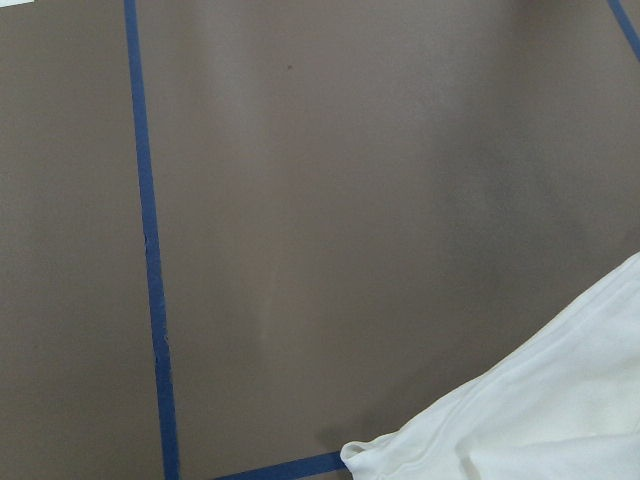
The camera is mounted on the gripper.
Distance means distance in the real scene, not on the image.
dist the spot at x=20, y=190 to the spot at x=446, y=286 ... 310 millimetres.
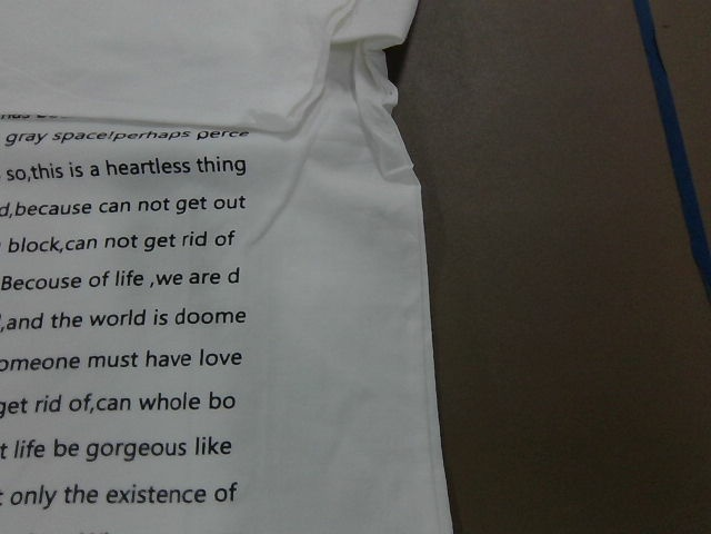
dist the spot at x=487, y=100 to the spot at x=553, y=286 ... 121 millimetres.
